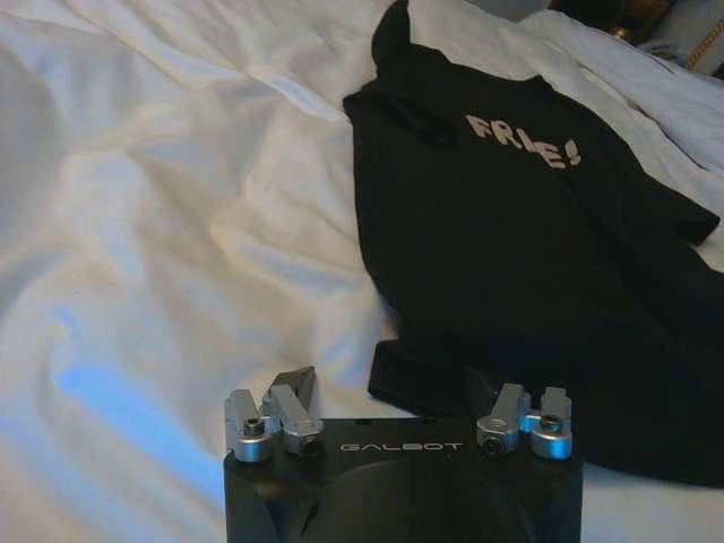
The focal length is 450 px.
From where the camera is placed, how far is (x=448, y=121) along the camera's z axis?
0.483 metres

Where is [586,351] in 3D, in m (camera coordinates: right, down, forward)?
(0.135, 0.044, 0.268)

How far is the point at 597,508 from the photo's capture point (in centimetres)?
21.4

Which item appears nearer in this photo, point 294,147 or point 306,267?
point 306,267

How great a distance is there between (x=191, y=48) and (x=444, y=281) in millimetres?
340

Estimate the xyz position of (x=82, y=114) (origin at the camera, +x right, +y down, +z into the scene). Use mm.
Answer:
(-205, -119, 323)

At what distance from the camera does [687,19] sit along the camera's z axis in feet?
7.057

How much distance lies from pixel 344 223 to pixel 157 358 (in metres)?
0.157

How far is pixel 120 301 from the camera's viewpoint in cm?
21.0

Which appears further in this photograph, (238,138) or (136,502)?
(238,138)

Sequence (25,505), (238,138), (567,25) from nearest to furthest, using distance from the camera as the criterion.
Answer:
1. (25,505)
2. (238,138)
3. (567,25)

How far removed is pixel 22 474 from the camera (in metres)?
0.161

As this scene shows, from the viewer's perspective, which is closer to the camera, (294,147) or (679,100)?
(294,147)

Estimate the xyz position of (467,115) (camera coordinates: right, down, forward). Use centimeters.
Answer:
(13.4, -20.8, 57.0)

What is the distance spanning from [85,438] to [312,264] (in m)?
0.145

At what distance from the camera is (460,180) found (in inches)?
16.54

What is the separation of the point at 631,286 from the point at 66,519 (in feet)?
1.386

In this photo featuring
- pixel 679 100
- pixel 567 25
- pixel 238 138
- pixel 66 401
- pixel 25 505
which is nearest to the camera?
pixel 25 505

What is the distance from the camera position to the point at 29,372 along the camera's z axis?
0.600 ft

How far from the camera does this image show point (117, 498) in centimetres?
16.2

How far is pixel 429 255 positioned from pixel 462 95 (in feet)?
1.293

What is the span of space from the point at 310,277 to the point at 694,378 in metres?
0.251

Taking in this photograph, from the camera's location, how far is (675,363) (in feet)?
0.928
